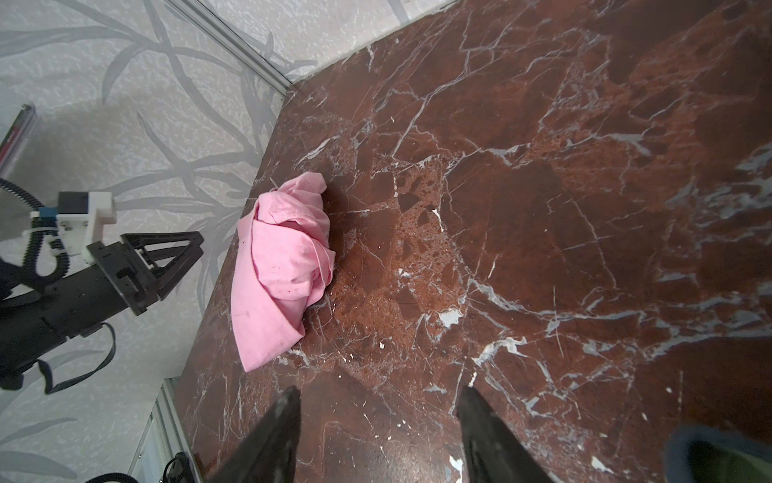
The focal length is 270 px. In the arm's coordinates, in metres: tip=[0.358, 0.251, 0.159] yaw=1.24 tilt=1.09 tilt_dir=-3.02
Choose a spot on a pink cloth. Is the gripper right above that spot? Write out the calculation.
Pink cloth: pixel (285, 257)
Going straight down, the gripper lands at: (504, 390)
Error right in the image ≈ -0.205 m
Error up in the image ≈ 0.134 m
Image right, in the arm's axes = (cos(yaw), sin(yaw)) = (cos(1.24), sin(1.24)) = (0.325, 0.946)
Image up, in the arm's axes = (-sin(yaw), cos(yaw)) = (-0.946, 0.325)
Move = error right × image right + error up × image up = -0.205 × (0.325, 0.946) + 0.134 × (-0.946, 0.325) = (-0.193, -0.150) m
Goal = tip + move = (0.358, 0.251) + (-0.193, -0.150) = (0.165, 0.101) m
Length of the move = √((-0.193)² + (-0.150)²) = 0.244 m
Lined up (within 0.02 m)? 0.244 ≥ 0.02, so no
